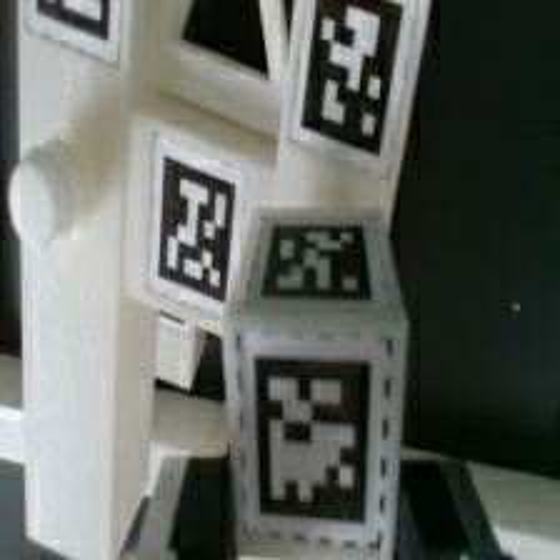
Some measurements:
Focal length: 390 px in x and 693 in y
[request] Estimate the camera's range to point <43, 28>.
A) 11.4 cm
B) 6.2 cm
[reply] A
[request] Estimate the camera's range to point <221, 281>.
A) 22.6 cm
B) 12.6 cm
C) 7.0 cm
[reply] B
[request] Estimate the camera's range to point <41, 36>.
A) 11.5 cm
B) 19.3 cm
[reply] A
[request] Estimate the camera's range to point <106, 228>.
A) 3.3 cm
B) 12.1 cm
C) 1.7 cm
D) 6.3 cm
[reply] B
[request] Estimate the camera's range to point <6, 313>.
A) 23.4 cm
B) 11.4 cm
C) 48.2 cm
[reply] A
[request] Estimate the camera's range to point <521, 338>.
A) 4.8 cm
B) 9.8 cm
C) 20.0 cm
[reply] C
